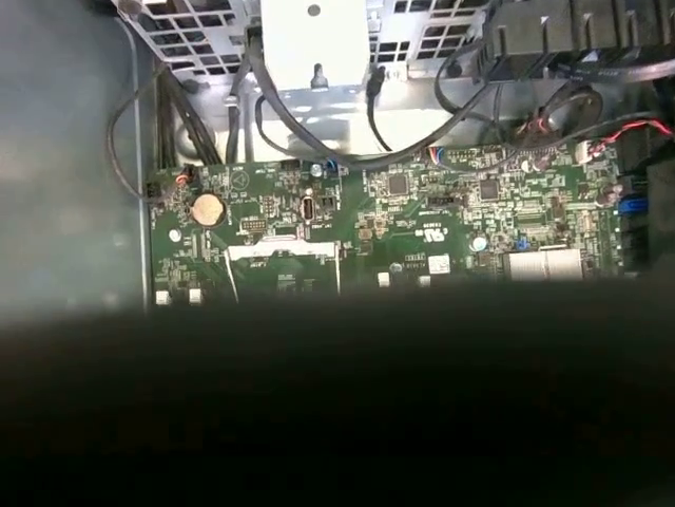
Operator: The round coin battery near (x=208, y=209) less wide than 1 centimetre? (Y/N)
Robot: N
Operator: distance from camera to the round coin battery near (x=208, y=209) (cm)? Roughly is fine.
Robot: 27
